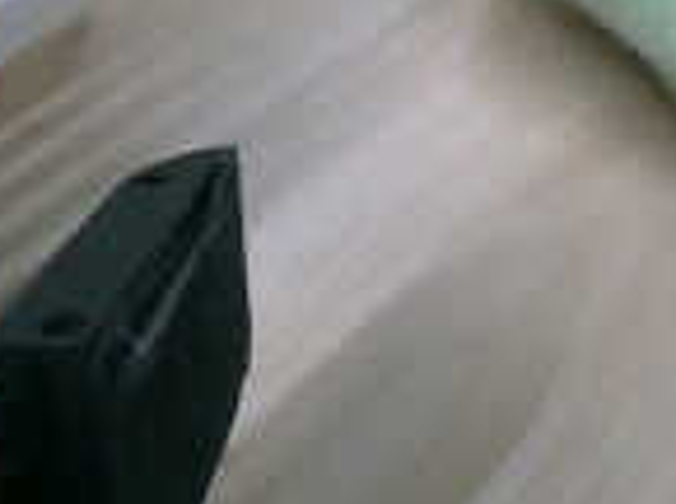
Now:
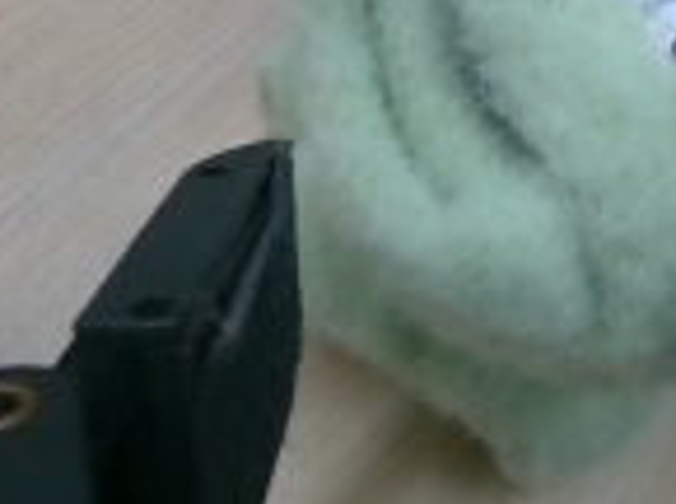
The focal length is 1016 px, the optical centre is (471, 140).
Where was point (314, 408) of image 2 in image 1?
[549, 81]
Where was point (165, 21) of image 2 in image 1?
out of view
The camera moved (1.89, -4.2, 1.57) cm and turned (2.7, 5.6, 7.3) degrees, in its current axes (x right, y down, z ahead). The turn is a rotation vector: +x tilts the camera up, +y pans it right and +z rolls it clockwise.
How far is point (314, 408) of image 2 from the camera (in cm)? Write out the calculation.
In image 1: (549, 81)
Lens distortion: small
Without the rotation = (549, 81) rotated by (-2.7, -5.6, -7.3) degrees = (445, 126)
Shift in y = 126 - 408 = -282 px
Pixels from centre = 126 - 140 = -14 px
Depth = (focal length * move down - pixels from centre * move ahead) / shift = (1016 * (-4.2) - (-14) * 1.57) / (-282) = (-4267.2 - (-21.98)) / (-282) = -4245.22 / (-282) = 15.1 cm
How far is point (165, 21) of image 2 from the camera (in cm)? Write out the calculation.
In image 1: out of view, so can't triangulate
Depth by eye ~ 18.6 cm
